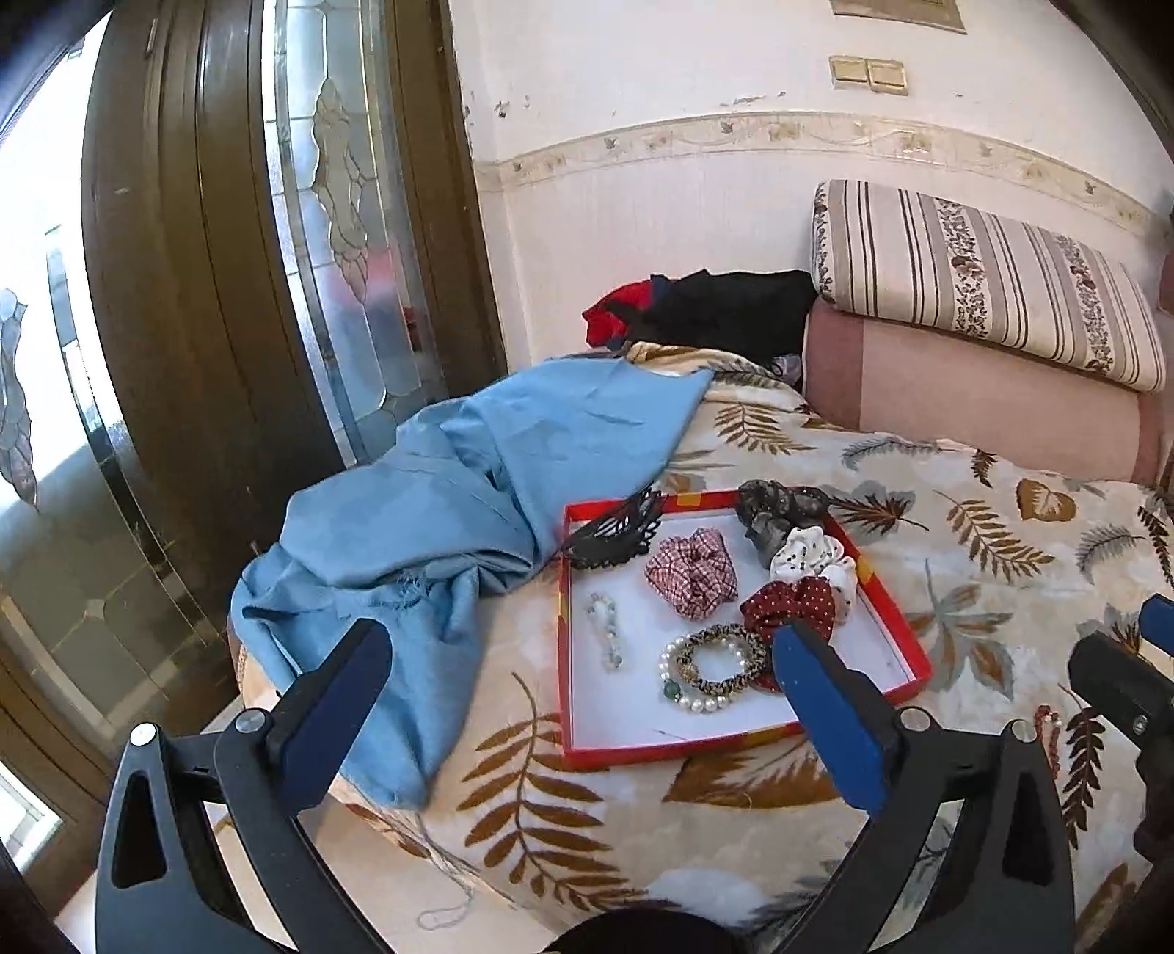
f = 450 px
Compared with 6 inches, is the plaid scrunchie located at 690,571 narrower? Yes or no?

Yes.

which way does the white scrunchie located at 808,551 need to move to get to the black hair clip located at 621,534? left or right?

left

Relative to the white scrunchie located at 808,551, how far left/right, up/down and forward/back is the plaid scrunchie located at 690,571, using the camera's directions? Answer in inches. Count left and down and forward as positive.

4.0, 0.5, 0.1

